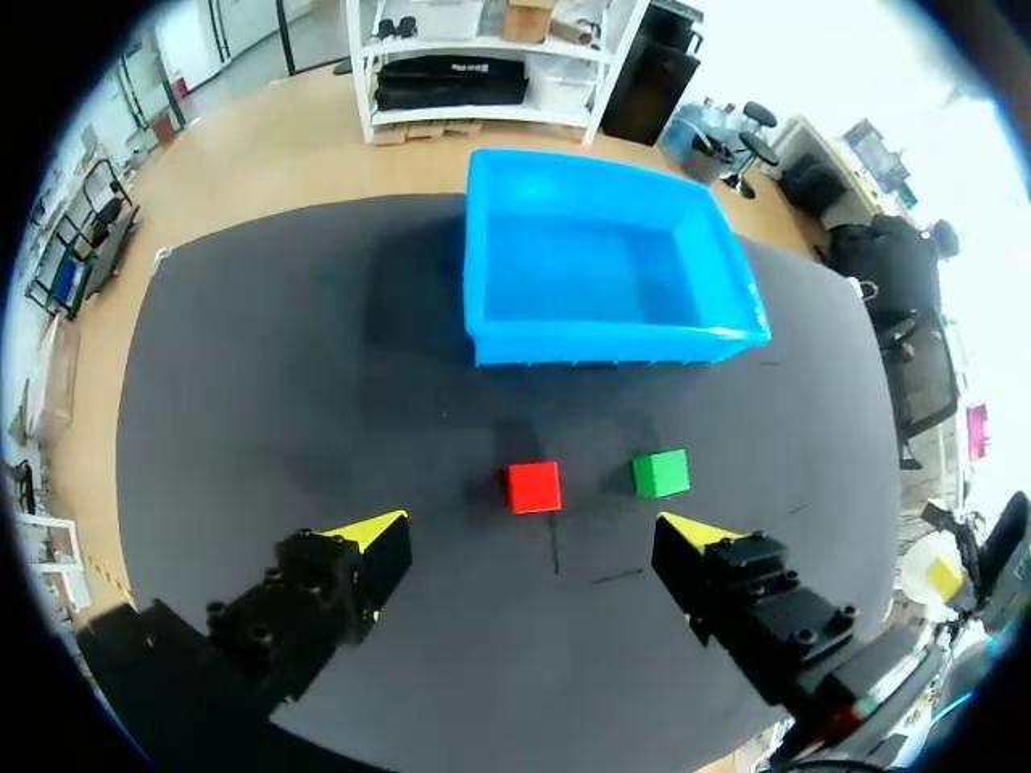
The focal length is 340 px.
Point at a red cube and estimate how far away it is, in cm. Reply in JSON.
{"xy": [535, 491], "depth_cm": 20.0}
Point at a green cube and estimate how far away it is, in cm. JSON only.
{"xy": [661, 474], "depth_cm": 21.6}
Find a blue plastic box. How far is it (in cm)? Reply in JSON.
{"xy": [603, 261], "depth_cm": 28.5}
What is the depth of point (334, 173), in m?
1.119
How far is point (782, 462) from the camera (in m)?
0.271
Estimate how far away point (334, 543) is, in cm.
7.1
